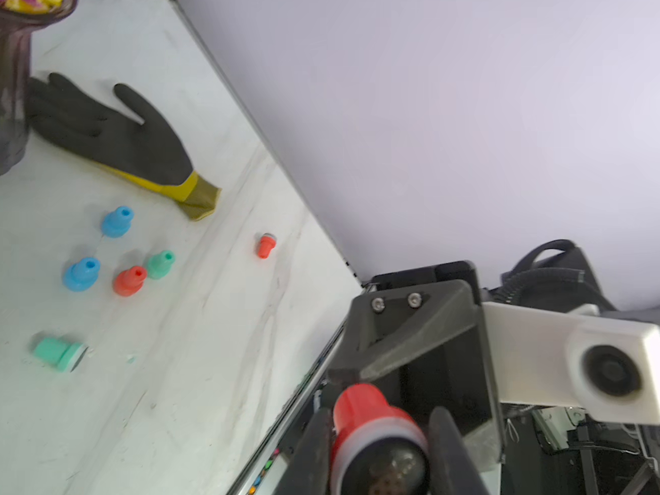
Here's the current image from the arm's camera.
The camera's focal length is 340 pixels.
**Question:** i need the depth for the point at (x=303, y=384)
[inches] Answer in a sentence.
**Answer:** The distance from the camera to the point at (x=303, y=384) is 21.9 in.

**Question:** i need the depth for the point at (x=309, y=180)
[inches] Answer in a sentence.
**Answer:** The distance from the camera to the point at (x=309, y=180) is 30.9 in.

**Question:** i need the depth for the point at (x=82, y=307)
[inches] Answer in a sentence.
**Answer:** The distance from the camera to the point at (x=82, y=307) is 16.2 in.

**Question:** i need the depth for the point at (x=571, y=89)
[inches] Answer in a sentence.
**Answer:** The distance from the camera to the point at (x=571, y=89) is 18.7 in.

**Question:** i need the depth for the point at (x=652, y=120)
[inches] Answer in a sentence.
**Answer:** The distance from the camera to the point at (x=652, y=120) is 17.3 in.

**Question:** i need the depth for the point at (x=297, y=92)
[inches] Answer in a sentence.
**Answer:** The distance from the camera to the point at (x=297, y=92) is 28.0 in.

